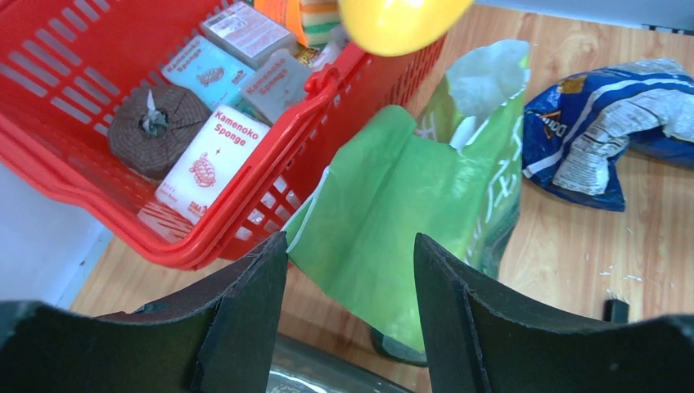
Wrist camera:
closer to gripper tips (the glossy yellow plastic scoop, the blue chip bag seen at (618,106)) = glossy yellow plastic scoop
